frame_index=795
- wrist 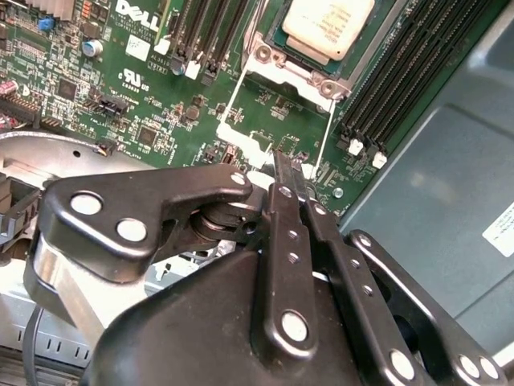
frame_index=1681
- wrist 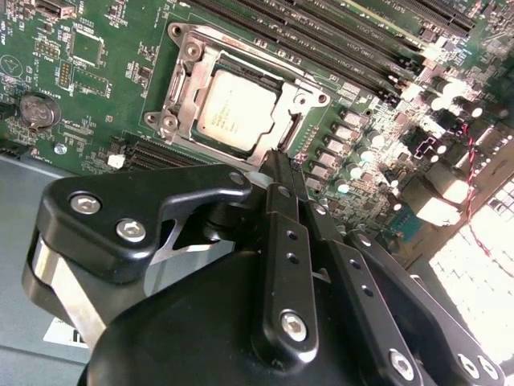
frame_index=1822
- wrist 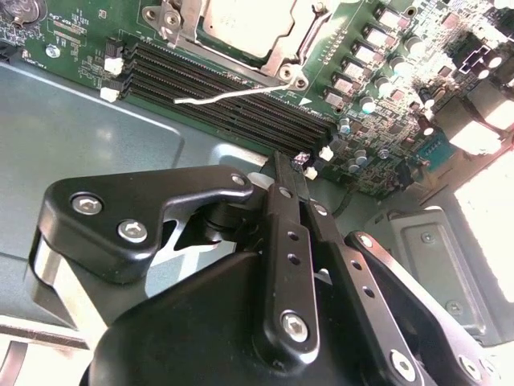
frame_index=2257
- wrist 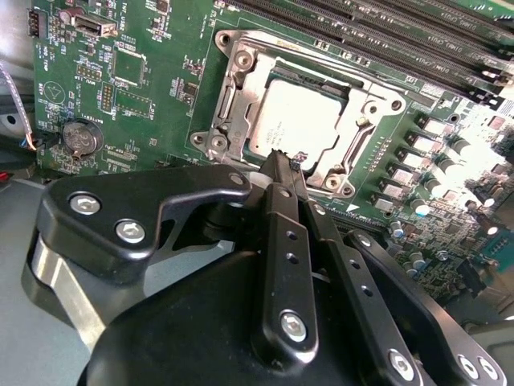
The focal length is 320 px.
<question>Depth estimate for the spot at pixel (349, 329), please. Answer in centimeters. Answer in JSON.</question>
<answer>{"result_cm": 7.5}</answer>
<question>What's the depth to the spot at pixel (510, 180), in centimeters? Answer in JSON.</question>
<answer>{"result_cm": 18.1}</answer>
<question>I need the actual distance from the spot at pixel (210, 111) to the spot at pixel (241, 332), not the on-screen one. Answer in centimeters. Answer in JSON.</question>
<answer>{"result_cm": 13.3}</answer>
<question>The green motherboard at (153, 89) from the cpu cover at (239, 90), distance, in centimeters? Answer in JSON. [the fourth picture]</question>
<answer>{"result_cm": 4.8}</answer>
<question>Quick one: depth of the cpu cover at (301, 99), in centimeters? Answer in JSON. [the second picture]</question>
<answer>{"result_cm": 19.2}</answer>
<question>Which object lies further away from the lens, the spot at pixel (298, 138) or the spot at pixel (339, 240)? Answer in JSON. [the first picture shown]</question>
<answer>{"result": "spot at pixel (298, 138)"}</answer>
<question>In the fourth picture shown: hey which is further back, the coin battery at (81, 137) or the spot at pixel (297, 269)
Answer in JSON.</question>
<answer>{"result": "coin battery at (81, 137)"}</answer>
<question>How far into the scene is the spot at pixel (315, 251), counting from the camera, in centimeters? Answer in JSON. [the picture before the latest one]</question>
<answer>{"result_cm": 10.5}</answer>
